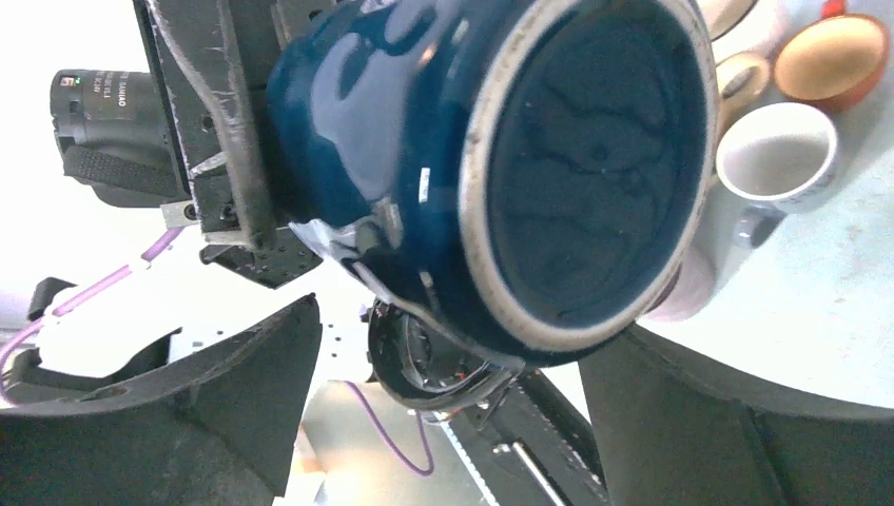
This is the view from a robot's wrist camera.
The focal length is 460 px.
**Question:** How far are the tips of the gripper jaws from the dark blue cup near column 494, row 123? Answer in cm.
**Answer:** 9.7

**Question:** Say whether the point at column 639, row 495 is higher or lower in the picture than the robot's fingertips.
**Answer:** lower

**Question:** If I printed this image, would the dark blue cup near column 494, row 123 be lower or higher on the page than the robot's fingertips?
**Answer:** higher

